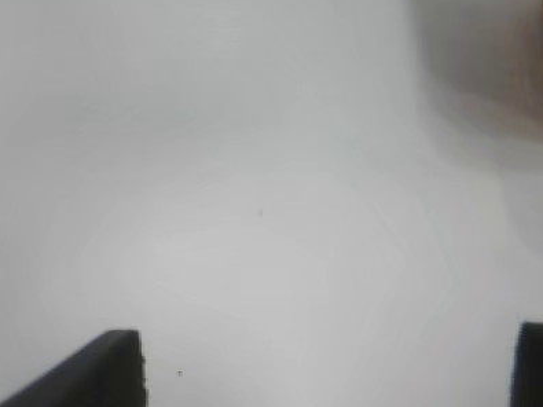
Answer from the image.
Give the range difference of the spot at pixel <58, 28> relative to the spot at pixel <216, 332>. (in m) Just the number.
0.100
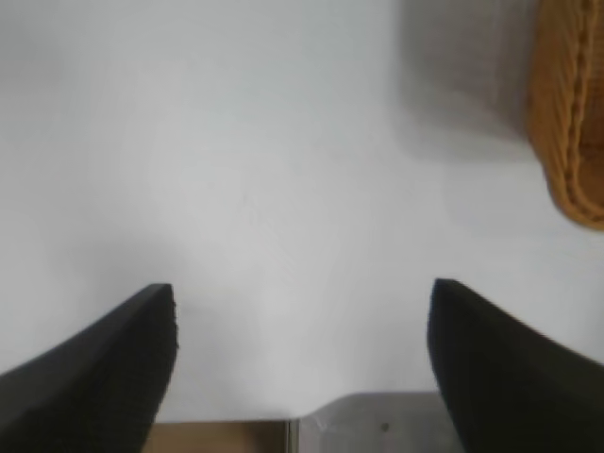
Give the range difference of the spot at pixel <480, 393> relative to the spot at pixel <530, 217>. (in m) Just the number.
-0.254
